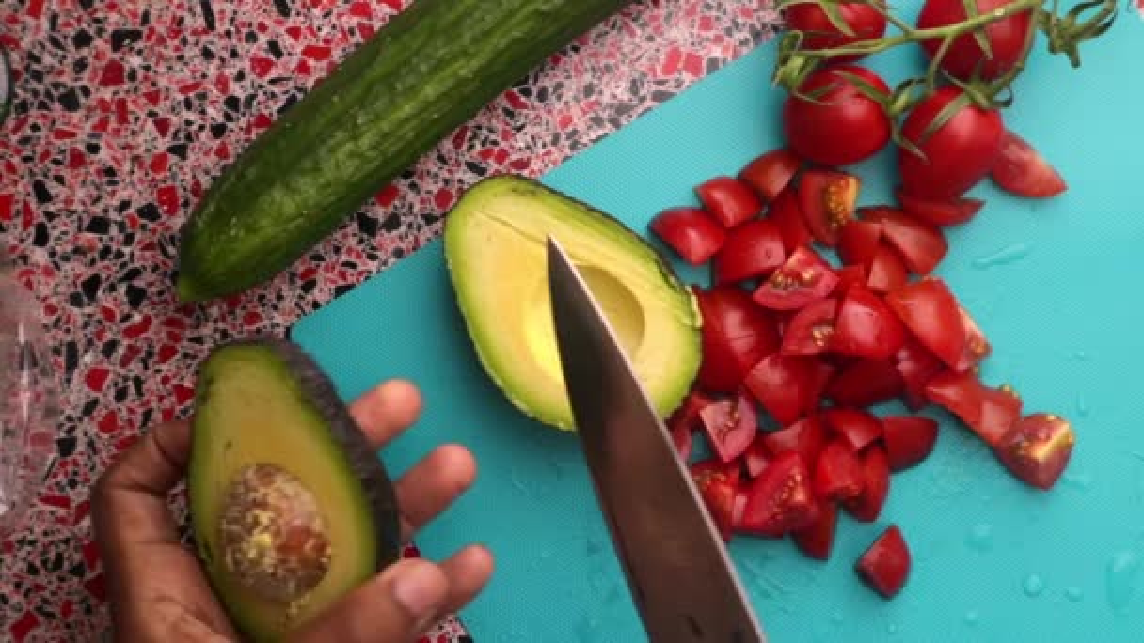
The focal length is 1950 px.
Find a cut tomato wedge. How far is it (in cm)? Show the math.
Location: (732, 337)
Endpoints: (727, 392), (736, 288)
Span in the image = √((736 - 727)² + (392 - 288)²) = 104 px
True span ≈ 3.5 cm
Distance = focal length · true span / span in the image = 1950 · 3.5 / 104 = 65.6 cm
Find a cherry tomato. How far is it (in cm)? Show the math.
Location: (949, 147)
Endpoints: (909, 192), (981, 108)
Span in the image = √((981 - 909)² + (192 - 108)²) = 111 px
True span ≈ 3.7 cm
Distance = focal length · true span / span in the image = 1950 · 3.7 / 111 = 65.0 cm
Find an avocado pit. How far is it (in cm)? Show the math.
Location: (273, 534)
Endpoints: (251, 465), (294, 598)
Span in the image = √((294 - 251)² + (598 - 465)²) = 140 px
True span ≈ 4.0 cm
Distance = focal length · true span / span in the image = 1950 · 4.0 / 140 = 55.7 cm
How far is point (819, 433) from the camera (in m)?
0.67
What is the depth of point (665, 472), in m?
0.55
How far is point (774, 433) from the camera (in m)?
0.67
